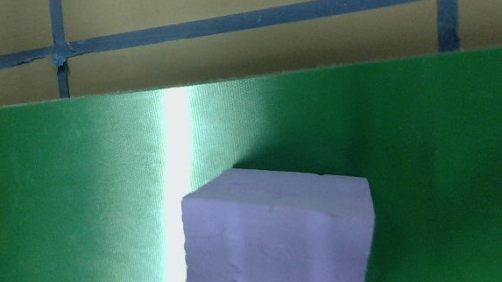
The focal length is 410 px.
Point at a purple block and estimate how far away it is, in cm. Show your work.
Location: (279, 265)
Edge pixels: (187, 265), (367, 265)
Size in pixels = 367 - 187 = 180 px
Real size ≈ 5.7 cm
Depth = focal length * real size / size in pixels = 410 * 5.7 / 180 = 13.0 cm
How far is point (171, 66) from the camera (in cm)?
25.8
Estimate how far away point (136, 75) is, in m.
0.266
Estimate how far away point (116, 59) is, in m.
0.269
